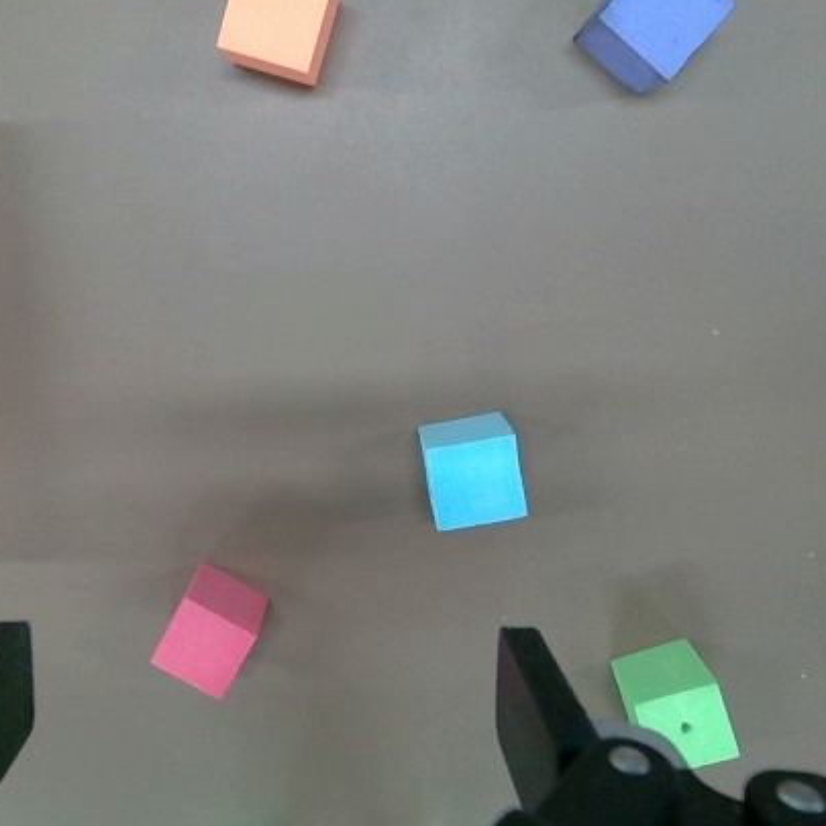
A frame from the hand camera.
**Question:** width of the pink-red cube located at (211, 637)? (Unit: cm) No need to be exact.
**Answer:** 6

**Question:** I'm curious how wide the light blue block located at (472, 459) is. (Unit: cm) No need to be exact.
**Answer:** 6

